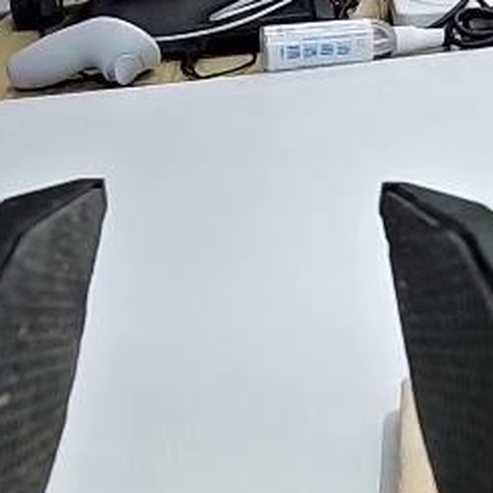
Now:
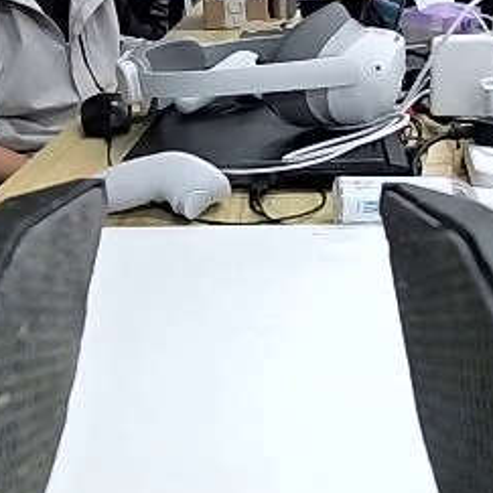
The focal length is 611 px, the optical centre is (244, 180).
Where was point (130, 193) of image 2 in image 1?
[58, 64]
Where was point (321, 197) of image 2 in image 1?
[252, 56]
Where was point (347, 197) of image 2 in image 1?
[272, 45]
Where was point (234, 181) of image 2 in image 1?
[165, 48]
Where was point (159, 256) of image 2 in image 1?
[90, 115]
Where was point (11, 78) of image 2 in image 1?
out of view
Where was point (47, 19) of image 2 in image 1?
out of view
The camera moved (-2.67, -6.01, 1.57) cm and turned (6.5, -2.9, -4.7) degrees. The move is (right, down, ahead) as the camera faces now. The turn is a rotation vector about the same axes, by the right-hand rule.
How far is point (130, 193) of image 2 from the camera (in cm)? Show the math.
Same point in image 1: (58, 64)
Lens distortion: small
With the camera's turn undone = (58, 64) rotated by (-6.5, 2.9, 4.7) degrees = (101, 123)
Parallax in y = 123 - 193 = -70 px
Pixels from centre = 123 - 180 = -57 px
Depth = (focal length * move down - pixels from centre * move ahead) / parallax = (611 * (-6.01) - (-57) * 1.57) / (-70) = (-3672.11 - (-89.49)) / (-70) = -3582.62 / (-70) = 51.2 cm
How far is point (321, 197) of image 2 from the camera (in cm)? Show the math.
Same point in image 1: (252, 56)
Lens distortion: small
With the camera's turn undone = (252, 56) rotated by (-6.5, 2.9, 4.7) degrees = (290, 129)
Parallax in y = 129 - 197 = -68 px
Pixels from centre = 129 - 180 = -51 px
Depth = (focal length * move down - pixels from centre * move ahead) / parallax = (611 * (-6.01) - (-51) * 1.57) / (-68) = (-3672.11 - (-80.07)) / (-68) = -3592.04 / (-68) = 52.8 cm
